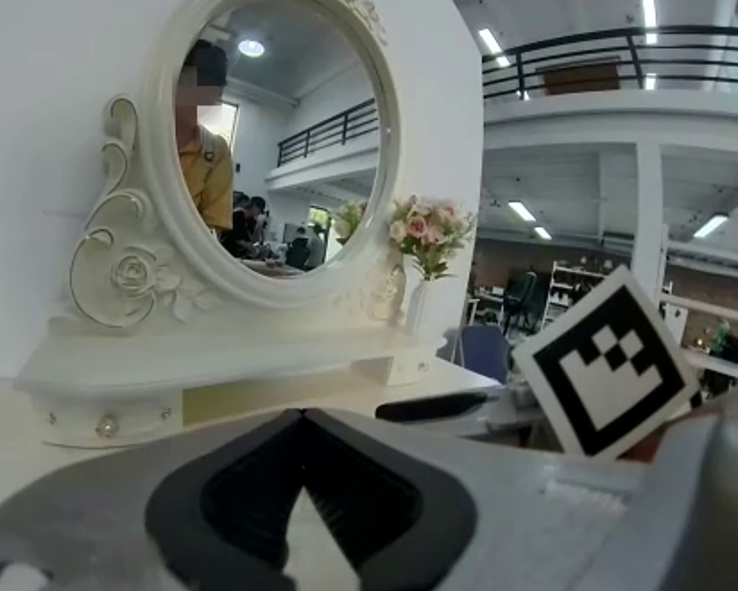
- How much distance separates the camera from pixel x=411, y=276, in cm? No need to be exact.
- About 68 cm from the camera.
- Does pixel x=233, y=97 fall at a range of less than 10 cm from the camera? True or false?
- False.
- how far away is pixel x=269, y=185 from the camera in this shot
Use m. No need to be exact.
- It's about 0.40 m away.
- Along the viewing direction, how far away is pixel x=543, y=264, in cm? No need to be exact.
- It's about 568 cm away.
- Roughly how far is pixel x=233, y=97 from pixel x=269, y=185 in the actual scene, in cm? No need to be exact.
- Roughly 15 cm.
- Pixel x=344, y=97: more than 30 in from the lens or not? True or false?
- False.
